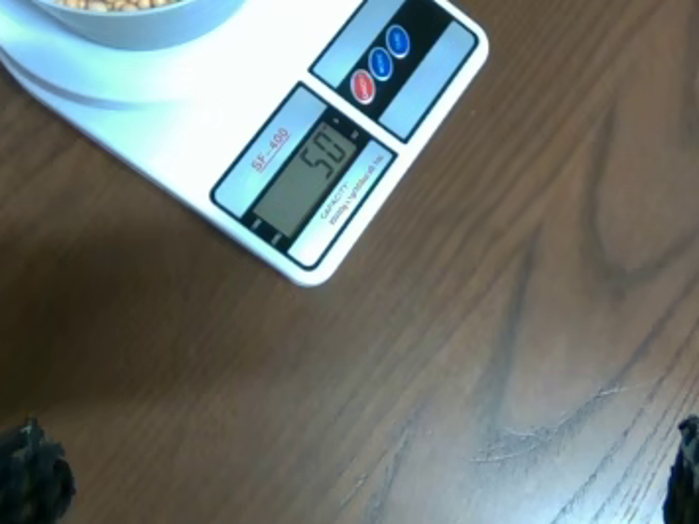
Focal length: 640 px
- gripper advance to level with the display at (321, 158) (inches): 7.9
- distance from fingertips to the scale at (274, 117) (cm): 21.0
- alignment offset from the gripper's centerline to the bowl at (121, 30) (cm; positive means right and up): [-9.2, 4.1]
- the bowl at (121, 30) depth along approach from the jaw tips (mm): 171
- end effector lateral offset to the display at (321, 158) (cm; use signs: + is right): -2.3
